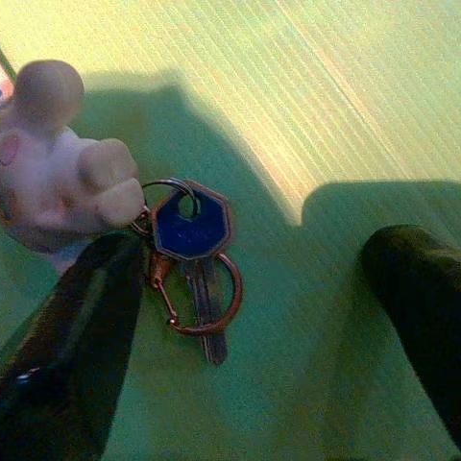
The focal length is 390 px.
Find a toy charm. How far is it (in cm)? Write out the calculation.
Pixel: (50, 173)
Edges: (8, 101), (95, 235)
Span in pixels = sqrt((95 - 8)**2 + (235 - 101)**2) = 160 px
Real span ~ 3.6 cm
Distance from the camera = focal length * real span / span in pixels = 390 * 3.6 / 160 = 8.8 cm
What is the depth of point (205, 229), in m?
0.10
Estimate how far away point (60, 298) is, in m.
0.07
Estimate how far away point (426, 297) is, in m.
0.07
